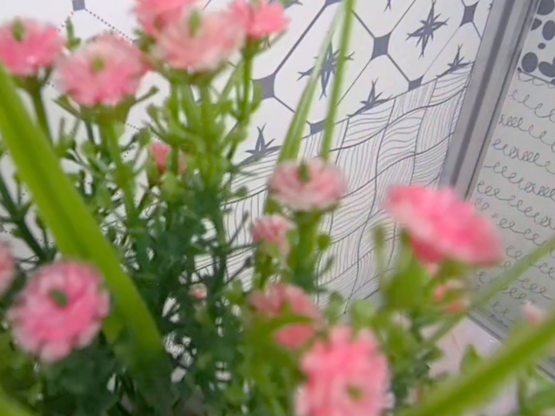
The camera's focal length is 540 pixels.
Q: Not the pixel distance, the real one: how far is point (546, 285) from point (116, 23)?
A: 575 millimetres
Q: Pick the nearer of point (343, 34) and point (116, 23).
A: point (116, 23)
Q: Let me know the depth of point (546, 285).
A: 670 millimetres
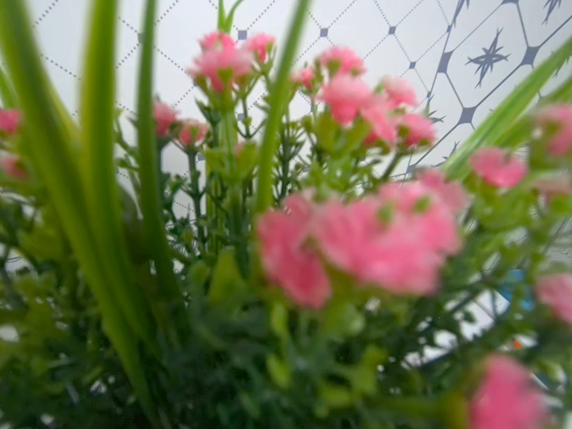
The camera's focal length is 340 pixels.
Q: Not the pixel distance, the real one: how far is point (385, 51) from point (493, 24)?
A: 128 millimetres
Q: Pick the nearer of point (493, 24) and point (434, 418).
A: point (434, 418)
Q: Let me know the depth of point (562, 54).
A: 410 millimetres
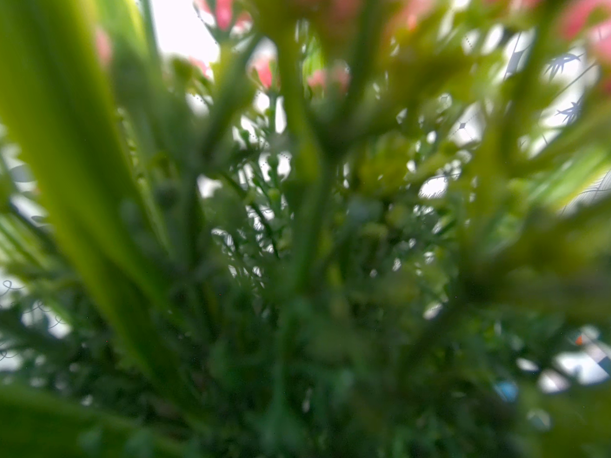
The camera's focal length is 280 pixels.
Q: Not the pixel distance, the real one: how far is point (566, 54) from point (397, 401)?
A: 113 millimetres
Q: Pick the nearer of point (602, 347) and point (397, 401).
A: point (602, 347)
Q: Let me know the depth of point (566, 54).
A: 70 millimetres
